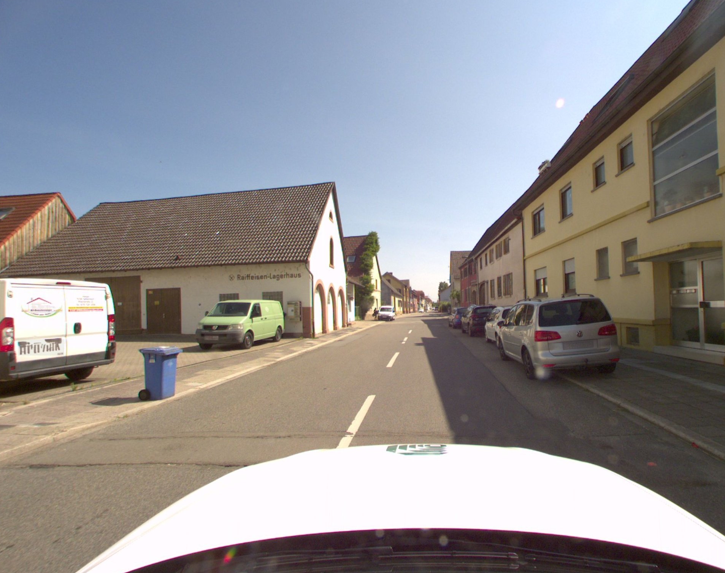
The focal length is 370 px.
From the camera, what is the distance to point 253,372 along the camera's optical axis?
9.87 m

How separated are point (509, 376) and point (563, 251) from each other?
9256mm

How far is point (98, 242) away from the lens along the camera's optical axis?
26.0 meters

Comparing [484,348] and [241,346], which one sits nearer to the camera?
[484,348]

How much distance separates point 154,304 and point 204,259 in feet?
13.9

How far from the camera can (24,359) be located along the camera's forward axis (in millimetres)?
7755

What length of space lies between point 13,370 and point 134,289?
16892 mm

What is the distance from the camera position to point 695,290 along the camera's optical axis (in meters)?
7.81

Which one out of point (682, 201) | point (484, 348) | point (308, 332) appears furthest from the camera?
point (308, 332)

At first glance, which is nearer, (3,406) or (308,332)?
(3,406)

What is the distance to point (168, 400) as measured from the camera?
713cm

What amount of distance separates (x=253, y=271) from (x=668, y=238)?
18.4m

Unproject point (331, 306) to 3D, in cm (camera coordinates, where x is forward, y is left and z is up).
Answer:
(2603, 205, -142)

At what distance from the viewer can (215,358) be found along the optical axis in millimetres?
12405

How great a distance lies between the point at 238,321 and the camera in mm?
14724

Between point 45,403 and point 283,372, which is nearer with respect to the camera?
point 45,403

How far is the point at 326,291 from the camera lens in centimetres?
2346

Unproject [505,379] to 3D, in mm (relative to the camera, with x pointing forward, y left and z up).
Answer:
(7217, -2960, -1900)

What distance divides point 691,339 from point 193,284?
22357mm

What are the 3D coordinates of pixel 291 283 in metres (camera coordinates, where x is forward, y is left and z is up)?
(20.35, 3.69, 0.13)

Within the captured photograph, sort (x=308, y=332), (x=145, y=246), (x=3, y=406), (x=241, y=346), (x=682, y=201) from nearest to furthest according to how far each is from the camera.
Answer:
(x=3, y=406) < (x=682, y=201) < (x=241, y=346) < (x=308, y=332) < (x=145, y=246)

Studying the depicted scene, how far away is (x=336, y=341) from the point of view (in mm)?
18698

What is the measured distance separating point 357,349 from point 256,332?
4.68 m
